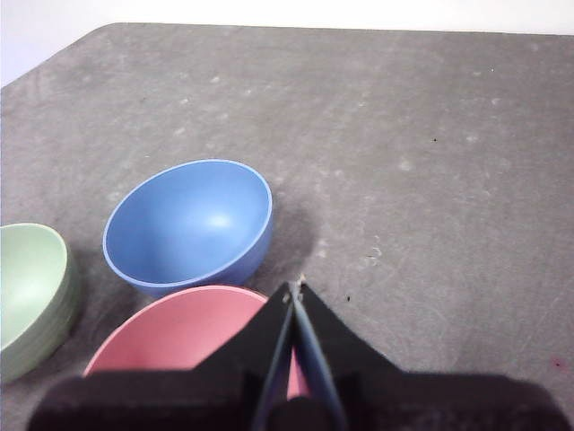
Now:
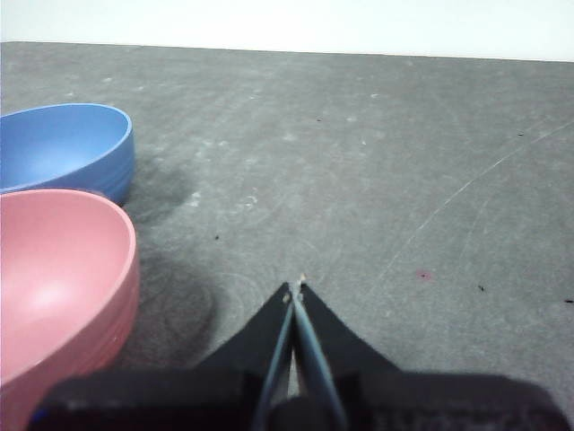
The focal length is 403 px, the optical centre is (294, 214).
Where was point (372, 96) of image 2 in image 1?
[493, 102]
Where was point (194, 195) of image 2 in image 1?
[320, 242]
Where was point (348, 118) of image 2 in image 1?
[468, 138]
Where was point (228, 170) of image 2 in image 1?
[348, 210]
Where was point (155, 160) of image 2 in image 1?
[278, 194]
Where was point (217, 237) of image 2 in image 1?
[349, 298]
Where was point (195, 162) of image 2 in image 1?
[315, 199]
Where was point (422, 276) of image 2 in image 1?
[557, 364]
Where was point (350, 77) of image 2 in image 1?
[466, 71]
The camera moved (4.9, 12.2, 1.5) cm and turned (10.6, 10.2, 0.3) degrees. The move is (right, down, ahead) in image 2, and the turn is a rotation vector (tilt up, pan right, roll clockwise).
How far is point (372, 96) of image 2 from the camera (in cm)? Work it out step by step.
In image 1: (493, 102)
Lens distortion: small
Without the rotation = (493, 102) rotated by (-10.6, -10.2, -0.3) degrees = (405, 183)
Shift in y = 183 - 96 = 87 px
Pixels from centre = 183 - 214 = -31 px
Depth = (focal length · move down - pixels from centre · move ahead) / shift = (403 · 12.2 - (-31) · 1.5) / 87 = (4916.6 - (-46.5)) / 87 = 4963.1 / 87 = 57.0 cm
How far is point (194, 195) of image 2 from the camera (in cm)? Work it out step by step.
In image 1: (320, 242)
Lens distortion: small
Without the rotation = (320, 242) rotated by (-10.6, -10.2, -0.3) degrees = (248, 319)
Shift in y = 319 - 195 = 124 px
Pixels from centre = 319 - 214 = 105 px
Depth = (focal length · move down - pixels from centre · move ahead) / shift = (403 · 12.2 - 105 · 1.5) / 124 = (4916.6 - 157.5) / 124 = 4759.1 / 124 = 38.4 cm
